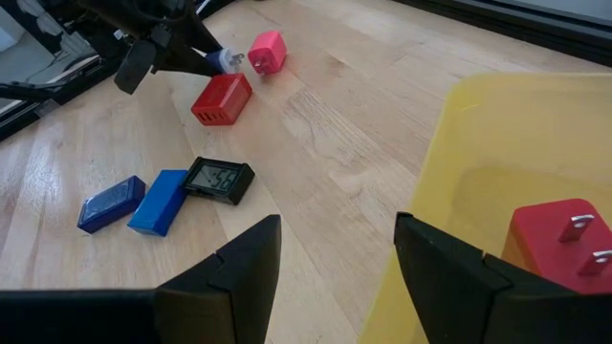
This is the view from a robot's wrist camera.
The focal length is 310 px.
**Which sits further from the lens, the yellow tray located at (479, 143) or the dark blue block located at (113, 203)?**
dark blue block

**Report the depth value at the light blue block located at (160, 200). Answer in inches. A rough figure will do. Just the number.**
11

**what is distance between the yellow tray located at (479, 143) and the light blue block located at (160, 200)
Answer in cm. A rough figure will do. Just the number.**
26

